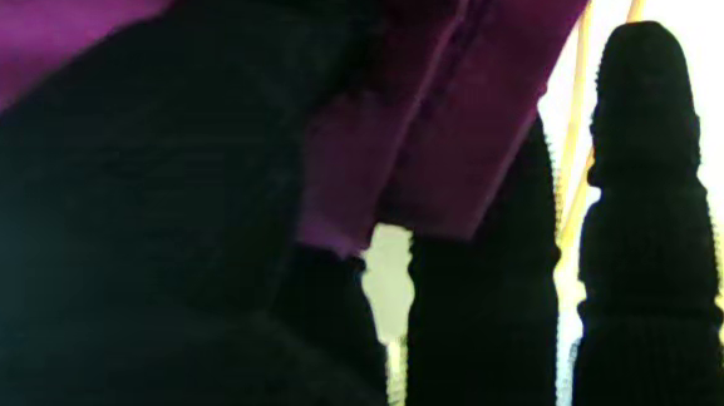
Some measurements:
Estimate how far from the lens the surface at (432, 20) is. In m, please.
0.107 m
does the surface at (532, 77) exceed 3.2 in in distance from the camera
Yes
